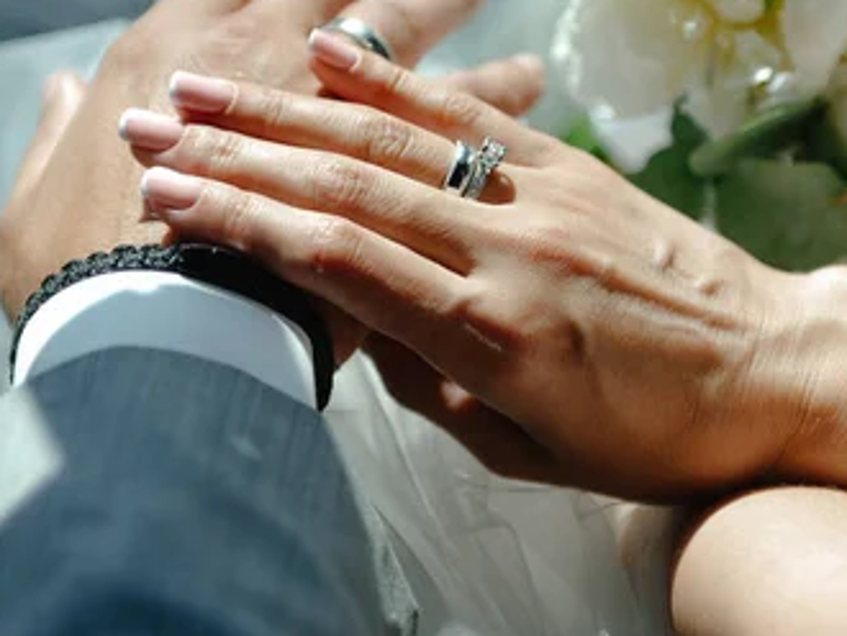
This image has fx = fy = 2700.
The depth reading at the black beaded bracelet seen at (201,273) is 26 in.
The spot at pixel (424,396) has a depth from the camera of 28 in.
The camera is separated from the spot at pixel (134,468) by 22 in.
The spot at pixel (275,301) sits 26 in from the camera.
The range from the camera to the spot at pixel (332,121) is 27 in.
